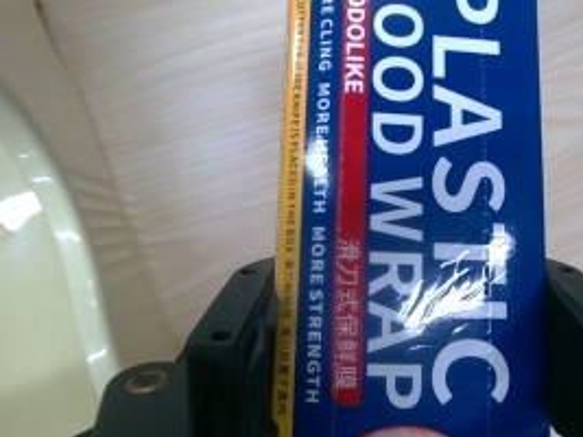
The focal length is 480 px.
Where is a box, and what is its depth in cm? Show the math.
Position in the image: (411, 420)
Opposite edges: (278, 262), (544, 262)
Span in pixels = 544 - 278 = 266 px
Real span ≈ 5.2 cm
Distance = focal length * real span / span in pixels = 480 * 5.2 / 266 = 9.4 cm
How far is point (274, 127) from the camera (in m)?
0.32
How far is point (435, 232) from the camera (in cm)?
9.3
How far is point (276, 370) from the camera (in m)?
0.09
